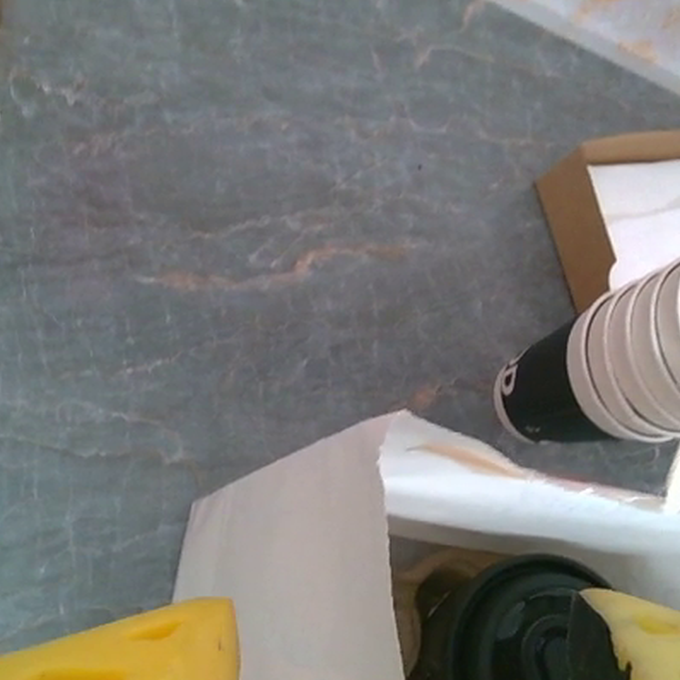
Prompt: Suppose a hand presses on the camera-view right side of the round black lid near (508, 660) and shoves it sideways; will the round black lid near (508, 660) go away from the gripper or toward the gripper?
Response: toward the gripper

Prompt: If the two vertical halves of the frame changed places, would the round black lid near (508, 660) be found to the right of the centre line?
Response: no

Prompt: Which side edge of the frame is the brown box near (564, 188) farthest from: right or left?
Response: left

